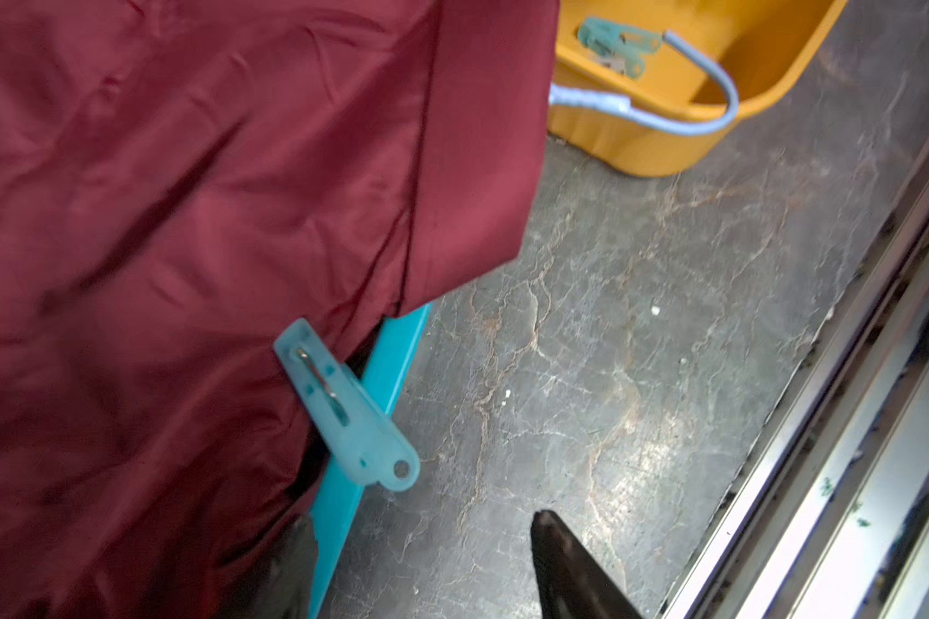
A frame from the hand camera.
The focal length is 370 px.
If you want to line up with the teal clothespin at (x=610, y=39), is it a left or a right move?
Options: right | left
right
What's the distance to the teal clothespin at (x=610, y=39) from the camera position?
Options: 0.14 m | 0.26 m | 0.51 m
0.26 m
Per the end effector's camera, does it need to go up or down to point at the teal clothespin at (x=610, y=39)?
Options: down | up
up
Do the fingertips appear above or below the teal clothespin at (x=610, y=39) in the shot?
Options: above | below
below
